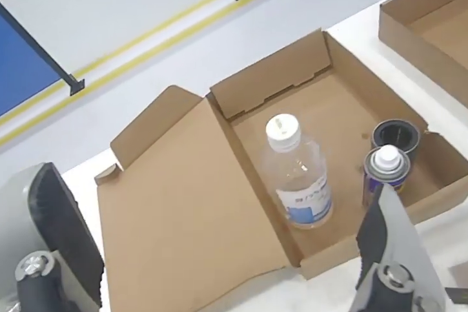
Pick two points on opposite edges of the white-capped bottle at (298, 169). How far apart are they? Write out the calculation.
Actual size ≈ 6.1 cm
Opposite edges: (269, 184), (323, 157)
Size in the image = sqrt((323 - 269)^2 + (184 - 157)^2) = 60 px
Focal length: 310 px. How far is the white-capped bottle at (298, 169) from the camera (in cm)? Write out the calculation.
Depth = focal length * actual size / size in the image = 310 * 6.1 / 60 = 31.5 cm
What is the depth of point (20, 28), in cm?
205.3
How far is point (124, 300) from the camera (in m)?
0.435
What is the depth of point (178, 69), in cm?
204.8
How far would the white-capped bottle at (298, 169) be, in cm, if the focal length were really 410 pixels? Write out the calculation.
Depth = focal length * actual size / size in the image = 410 * 6.1 / 60 = 41.7 cm
